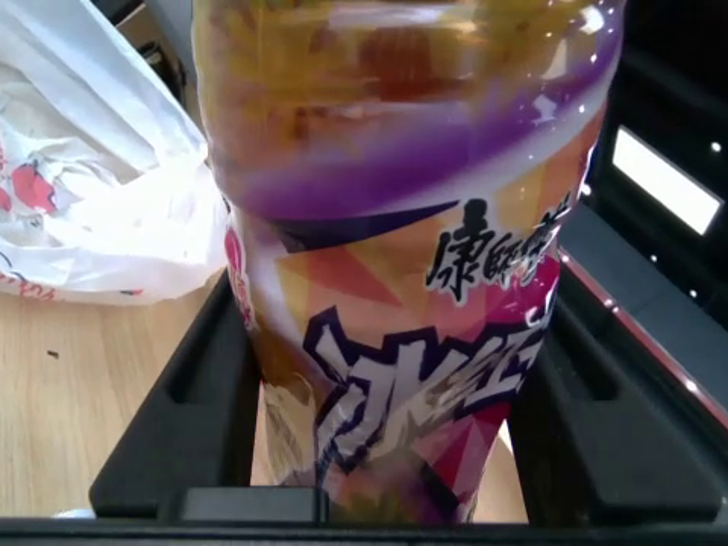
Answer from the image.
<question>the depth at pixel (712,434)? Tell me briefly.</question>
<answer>I'd estimate 1809 millimeters.</answer>
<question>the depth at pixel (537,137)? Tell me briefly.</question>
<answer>I'd estimate 62 millimeters.</answer>
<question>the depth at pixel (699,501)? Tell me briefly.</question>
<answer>I'd estimate 65 millimeters.</answer>
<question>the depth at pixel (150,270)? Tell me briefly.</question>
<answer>I'd estimate 254 millimeters.</answer>
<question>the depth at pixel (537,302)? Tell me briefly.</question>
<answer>I'd estimate 78 millimeters.</answer>
